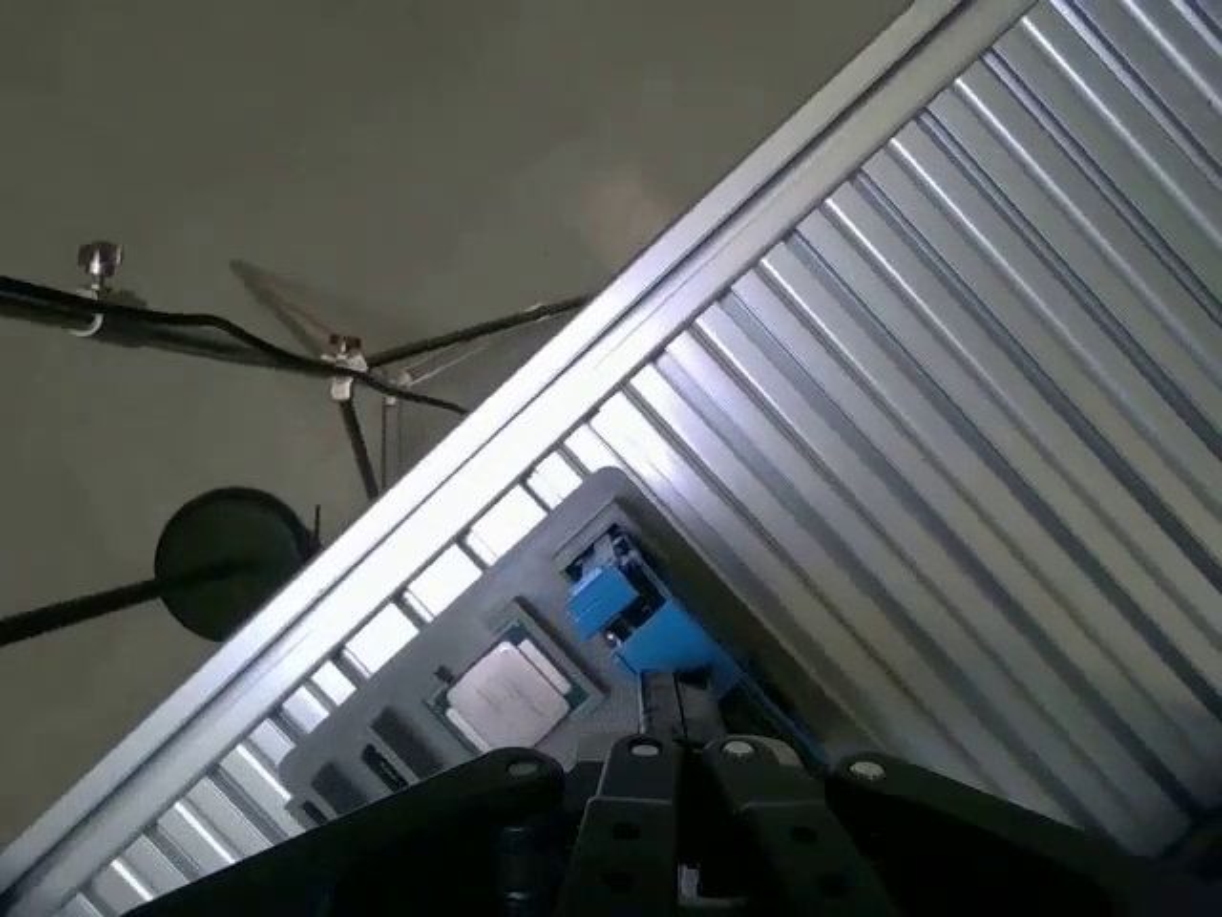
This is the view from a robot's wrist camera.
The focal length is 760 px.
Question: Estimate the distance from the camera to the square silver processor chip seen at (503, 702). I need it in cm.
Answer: 31.7 cm.

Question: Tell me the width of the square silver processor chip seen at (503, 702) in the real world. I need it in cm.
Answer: 4.2 cm.

